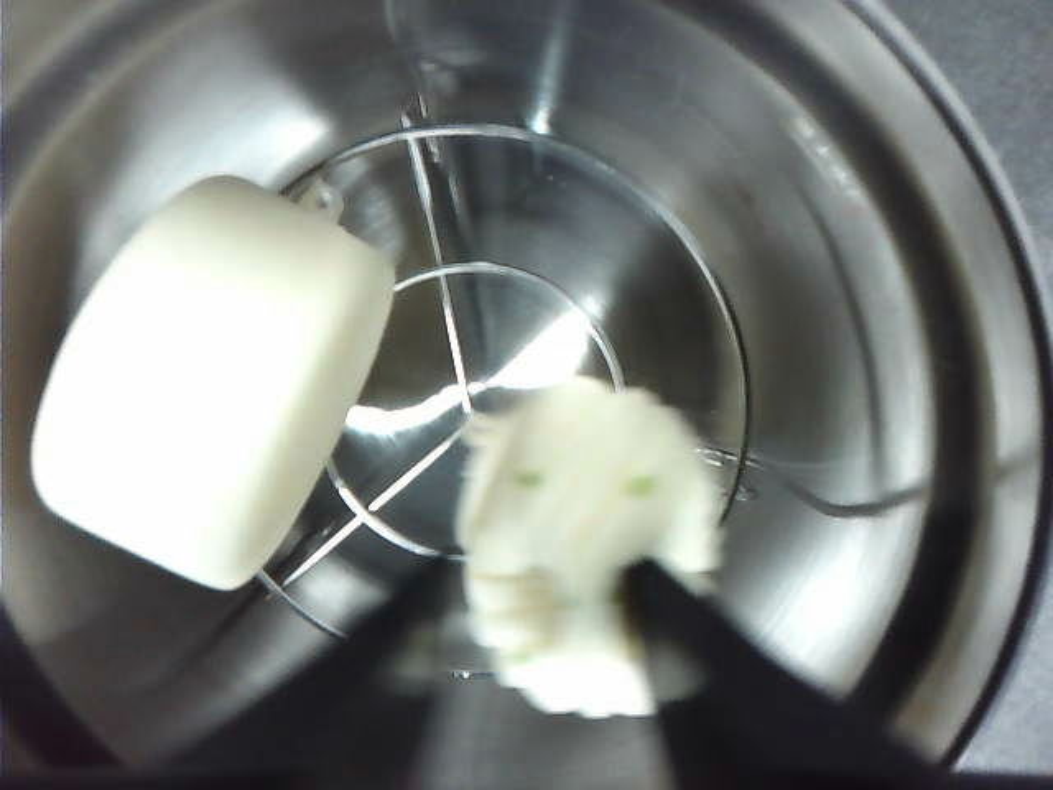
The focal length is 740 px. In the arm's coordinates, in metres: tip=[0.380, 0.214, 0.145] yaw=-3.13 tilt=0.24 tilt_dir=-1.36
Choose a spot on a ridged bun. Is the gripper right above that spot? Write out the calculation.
Ridged bun: at (584, 545)
Spot straight below the gripper: (545, 571)
Offset right in the picture ≈ 0.006 m
Offset up in the picture ≈ 0.009 m
Picture right, in the arm's axes = (cos(yaw), sin(yaw)) = (cos(-3.13), sin(-3.13)) = (-1.000, -0.012)
Picture up, in the arm's axes = (-sin(yaw), cos(yaw)) = (0.012, -1.000)
Move = offset right * picture right + offset up * picture up = 0.006 * (-1.000, -0.012) + 0.009 * (0.012, -1.000) = (-0.006, -0.009) m
Target = tip + move = (0.380, 0.214) + (-0.006, -0.009) = (0.374, 0.205) m
Length of the move = sqrt((-0.006)^2 + (-0.009)^2) = 0.011 m
Lined up (within 0.02 m)? 0.011 < 0.02, so yes
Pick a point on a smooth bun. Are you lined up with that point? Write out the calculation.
Smooth bun: at (206, 379)
Spot straight below the gripper: (545, 571)
Offset right in the picture ≈ -0.046 m
Offset up in the picture ≈ 0.034 m
Picture right, in the arm's axes = (cos(yaw), sin(yaw)) = (cos(-3.13), sin(-3.13)) = (-1.000, -0.012)
Picture up, in the arm's axes = (-sin(yaw), cos(yaw)) = (0.012, -1.000)
Move = offset right * picture right + offset up * picture up = -0.046 * (-1.000, -0.012) + 0.034 * (0.012, -1.000) = (0.046, -0.033) m
Target = tip + move = (0.380, 0.214) + (0.046, -0.033) = (0.426, 0.181) m
Length of the move = sqrt(0.046^2 + (-0.033)^2) = 0.057 m
Lined up (within 0.02 m)? 0.057 >= 0.02, so no
